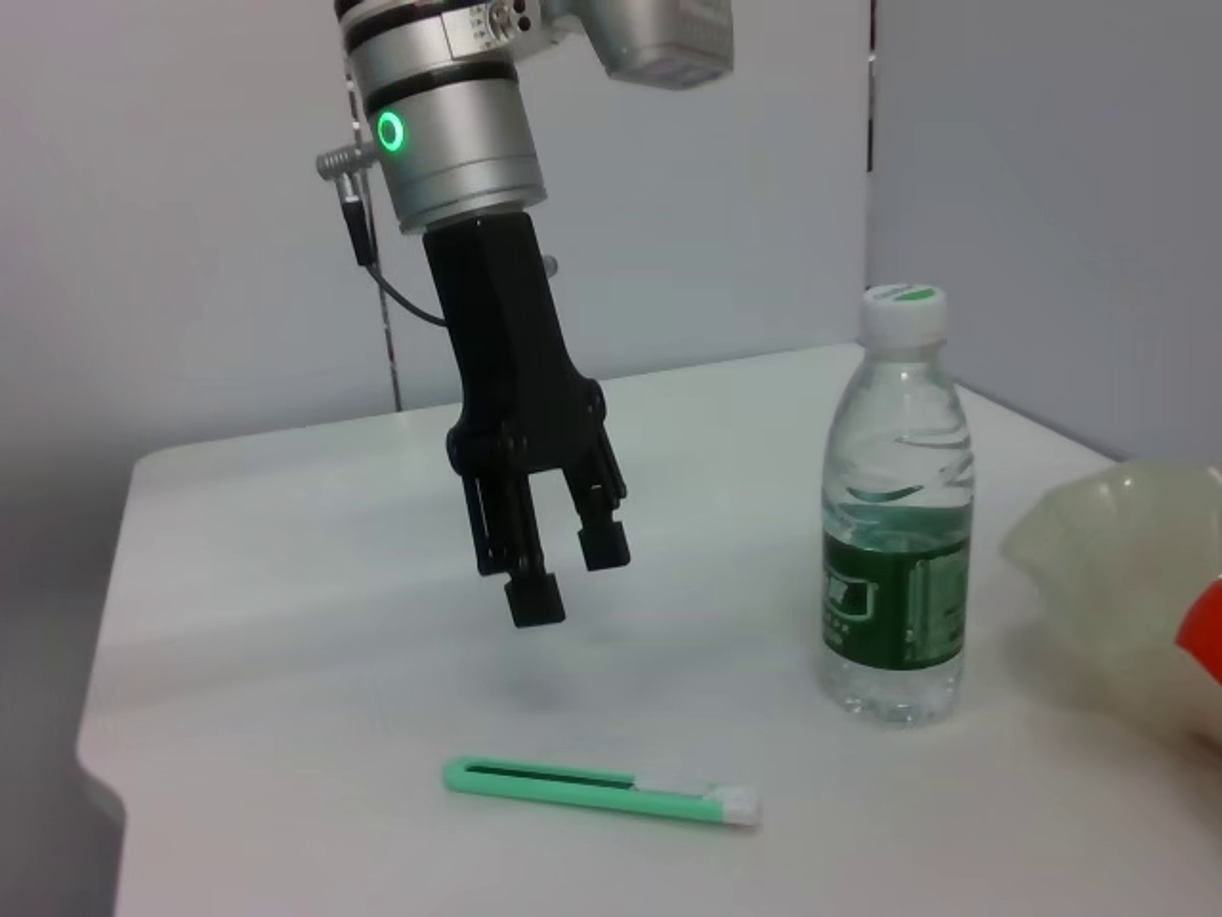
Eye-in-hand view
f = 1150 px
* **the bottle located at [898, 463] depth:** 0.448 m.
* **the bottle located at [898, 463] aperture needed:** 0.058 m.
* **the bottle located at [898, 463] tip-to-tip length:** 0.181 m.
